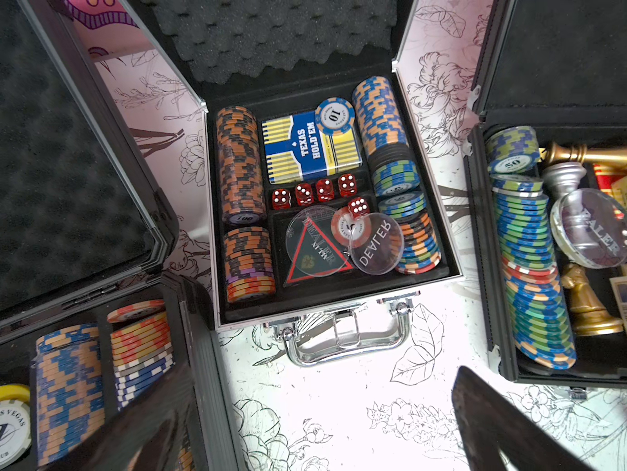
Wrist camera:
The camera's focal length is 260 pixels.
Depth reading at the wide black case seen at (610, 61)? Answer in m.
0.220
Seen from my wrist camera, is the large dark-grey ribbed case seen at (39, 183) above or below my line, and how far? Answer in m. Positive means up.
0.030
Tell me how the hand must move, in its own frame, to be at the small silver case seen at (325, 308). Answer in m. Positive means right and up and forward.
(0.002, -0.056, 0.097)
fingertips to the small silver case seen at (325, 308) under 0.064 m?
no
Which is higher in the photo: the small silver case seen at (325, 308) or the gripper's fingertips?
the small silver case seen at (325, 308)
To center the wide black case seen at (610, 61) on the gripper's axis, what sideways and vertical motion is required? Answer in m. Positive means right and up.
(0.241, 0.107)
